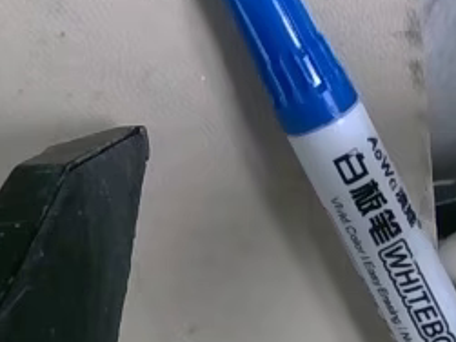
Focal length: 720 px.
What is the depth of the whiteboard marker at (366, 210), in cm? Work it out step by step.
True size ≈ 1.3 cm
Opposite edges: (337, 227), (404, 191)
Size in pixels = √((404 − 337)² + (227 − 191)²) = 76 px
Distance = focal length × true size / size in pixels = 720 × 1.3 / 76 = 12.3 cm
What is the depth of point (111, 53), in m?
0.11
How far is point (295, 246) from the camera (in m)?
0.12
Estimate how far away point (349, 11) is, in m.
0.12
